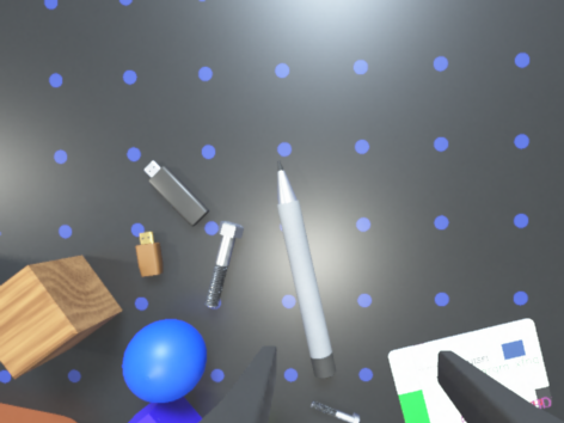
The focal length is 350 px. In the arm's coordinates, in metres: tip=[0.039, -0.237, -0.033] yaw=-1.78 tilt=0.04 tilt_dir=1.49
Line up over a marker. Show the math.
Marker: at (304, 279)
Spot straight below the gripper: (345, 316)
Offset right in the image ~ -0.026 m
Offset up in the image ~ 0.024 m
Image right, in the arm's axes = (cos(yaw), sin(yaw)) = (cos(-1.78), sin(-1.78)) = (-0.208, -0.978)
Image up, in the arm's axes = (-sin(yaw), cos(yaw)) = (0.978, -0.208)
Move = offset right * image right + offset up * image up = -0.026 * (-0.208, -0.978) + 0.024 * (0.978, -0.208) = (0.029, 0.020) m
Target = tip + move = (0.039, -0.237) + (0.029, 0.020) = (0.068, -0.217) m
Distance to move = sqrt(0.029**2 + 0.020**2) = 0.035 m
Already lined up (within 0.02 m)? 0.035 >= 0.02, so no
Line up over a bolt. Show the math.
Bolt: at (337, 414)
Spot straight below the gripper: (345, 316)
Offset right in the image ~ -0.004 m
Offset up in the image ~ -0.057 m
Image right, in the arm's axes = (cos(yaw), sin(yaw)) = (cos(-1.78), sin(-1.78)) = (-0.208, -0.978)
Image up, in the arm's axes = (-sin(yaw), cos(yaw)) = (0.978, -0.208)
Move = offset right * image right + offset up * image up = -0.004 * (-0.208, -0.978) + (-0.057) * (0.978, -0.208) = (-0.055, 0.016) m
Target = tip + move = (0.039, -0.237) + (-0.055, 0.016) = (-0.016, -0.221) m
Distance to move = sqrt((-0.055)**2 + 0.016**2) = 0.057 m
Already lined up (within 0.02 m)? 0.057 >= 0.02, so no
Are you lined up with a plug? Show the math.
Plug: at (149, 255)
Spot straight below the gripper: (345, 316)
Offset right in the image ~ -0.116 m
Offset up in the image ~ 0.035 m
Image right, in the arm's axes = (cos(yaw), sin(yaw)) = (cos(-1.78), sin(-1.78)) = (-0.208, -0.978)
Image up, in the arm's axes = (-sin(yaw), cos(yaw)) = (0.978, -0.208)
Move = offset right * image right + offset up * image up = -0.116 * (-0.208, -0.978) + 0.035 * (0.978, -0.208) = (0.058, 0.106) m
Target = tip + move = (0.039, -0.237) + (0.058, 0.106) = (0.097, -0.131) m
Distance to move = sqrt(0.058**2 + 0.106**2) = 0.121 m
Lined up (within 0.02 m)? 0.121 >= 0.02, so no
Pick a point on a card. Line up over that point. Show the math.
Card: at (484, 349)
Spot straight below the gripper: (345, 316)
Offset right in the image ~ 0.081 m
Offset up in the image ~ -0.016 m
Image right, in the arm's axes = (cos(yaw), sin(yaw)) = (cos(-1.78), sin(-1.78)) = (-0.208, -0.978)
Image up, in the arm's axes = (-sin(yaw), cos(yaw)) = (0.978, -0.208)
Move = offset right * image right + offset up * image up = 0.081 * (-0.208, -0.978) + (-0.016) * (0.978, -0.208) = (-0.032, -0.076) m
Target = tip + move = (0.039, -0.237) + (-0.032, -0.076) = (0.007, -0.313) m
Distance to move = sqrt((-0.032)**2 + (-0.076)**2) = 0.082 m
Already lined up (within 0.02 m)? 0.082 >= 0.02, so no
